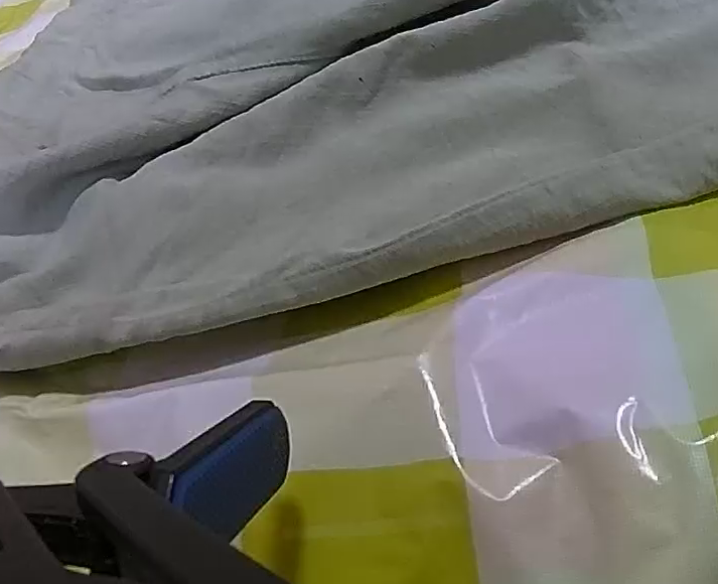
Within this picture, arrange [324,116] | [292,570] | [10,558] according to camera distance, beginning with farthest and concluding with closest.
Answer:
[324,116], [292,570], [10,558]

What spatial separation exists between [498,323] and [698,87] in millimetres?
133

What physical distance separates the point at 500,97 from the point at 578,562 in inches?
6.97

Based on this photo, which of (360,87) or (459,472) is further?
(360,87)

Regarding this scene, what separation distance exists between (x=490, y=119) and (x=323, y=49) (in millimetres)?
76

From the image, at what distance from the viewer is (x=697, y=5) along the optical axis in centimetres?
28.3

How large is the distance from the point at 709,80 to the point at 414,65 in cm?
11.5

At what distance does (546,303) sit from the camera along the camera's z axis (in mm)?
191

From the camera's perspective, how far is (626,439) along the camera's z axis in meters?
0.155

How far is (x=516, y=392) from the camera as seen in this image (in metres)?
0.173

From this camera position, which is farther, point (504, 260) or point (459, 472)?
point (504, 260)

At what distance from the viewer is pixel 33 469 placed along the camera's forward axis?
0.202 metres

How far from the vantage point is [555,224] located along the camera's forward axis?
0.687 ft

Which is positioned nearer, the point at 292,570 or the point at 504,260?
the point at 292,570

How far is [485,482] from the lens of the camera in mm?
160

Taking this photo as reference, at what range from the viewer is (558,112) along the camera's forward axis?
0.251 meters

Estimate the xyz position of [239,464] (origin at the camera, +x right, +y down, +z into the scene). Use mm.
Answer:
(-21, 29, 125)

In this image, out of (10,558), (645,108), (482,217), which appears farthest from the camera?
(645,108)

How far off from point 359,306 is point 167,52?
0.235 metres

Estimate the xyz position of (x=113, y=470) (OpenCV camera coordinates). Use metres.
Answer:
(-0.035, 0.024, 0.098)

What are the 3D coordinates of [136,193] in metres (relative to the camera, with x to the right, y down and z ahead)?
(-0.083, -0.034, 0.267)

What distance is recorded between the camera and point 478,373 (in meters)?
0.179

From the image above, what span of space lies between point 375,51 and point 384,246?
112mm
